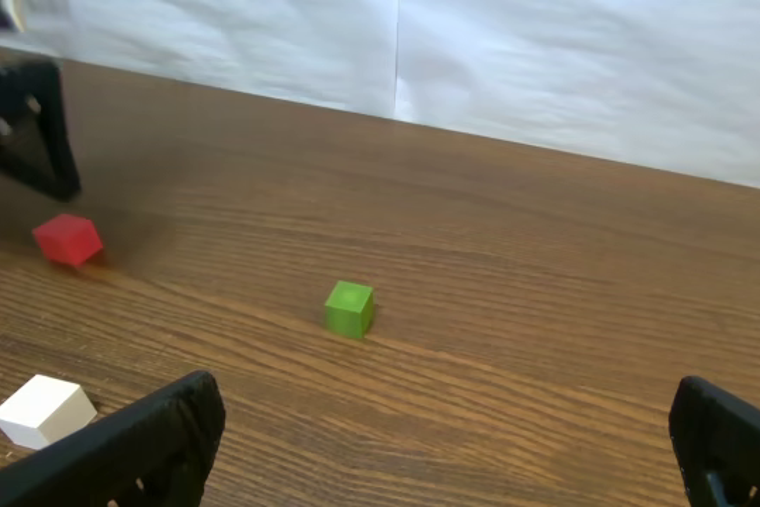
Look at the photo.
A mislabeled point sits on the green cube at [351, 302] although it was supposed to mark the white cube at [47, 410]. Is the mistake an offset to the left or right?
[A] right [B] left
[A] right
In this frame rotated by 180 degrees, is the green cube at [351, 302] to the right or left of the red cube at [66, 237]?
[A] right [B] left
[B] left
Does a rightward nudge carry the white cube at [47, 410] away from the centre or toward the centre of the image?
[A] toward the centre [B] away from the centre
[A] toward the centre
